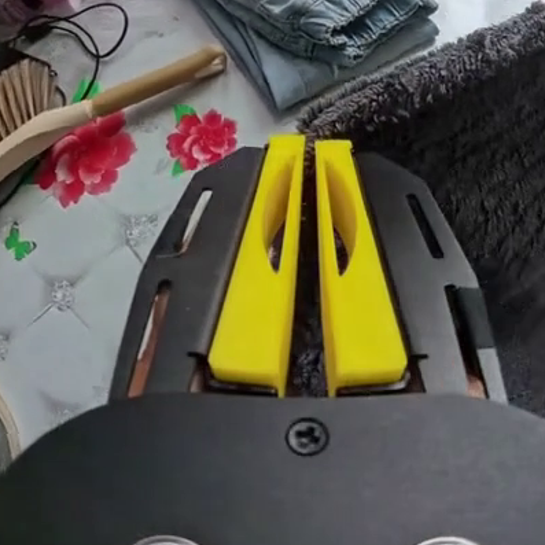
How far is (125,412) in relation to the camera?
0.202 ft

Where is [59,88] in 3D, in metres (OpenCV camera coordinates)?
(-0.290, -0.217, 0.429)

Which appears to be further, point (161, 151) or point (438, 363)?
point (161, 151)

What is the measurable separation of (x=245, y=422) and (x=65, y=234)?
1.387 feet

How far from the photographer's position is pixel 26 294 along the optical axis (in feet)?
1.347

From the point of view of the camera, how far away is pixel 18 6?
40.9 cm

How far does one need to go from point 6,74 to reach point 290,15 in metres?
0.351

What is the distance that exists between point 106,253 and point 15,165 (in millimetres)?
154

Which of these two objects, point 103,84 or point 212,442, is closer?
point 212,442

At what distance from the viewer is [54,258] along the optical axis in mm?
410

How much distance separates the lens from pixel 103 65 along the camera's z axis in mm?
430

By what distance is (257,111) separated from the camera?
0.402 metres

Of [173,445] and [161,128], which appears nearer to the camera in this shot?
[173,445]

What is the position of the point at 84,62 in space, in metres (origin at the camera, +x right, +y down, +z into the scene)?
(-0.264, -0.259, 0.434)

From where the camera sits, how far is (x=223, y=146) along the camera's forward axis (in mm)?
402

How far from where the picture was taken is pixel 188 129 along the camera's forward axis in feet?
1.336

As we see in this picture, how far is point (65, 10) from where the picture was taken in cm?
43.6

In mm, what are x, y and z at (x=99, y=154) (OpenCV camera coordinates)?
(-206, -125, 416)

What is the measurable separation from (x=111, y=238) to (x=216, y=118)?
17.6 cm

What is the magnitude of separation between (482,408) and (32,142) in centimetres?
46.3

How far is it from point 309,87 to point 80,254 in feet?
1.029
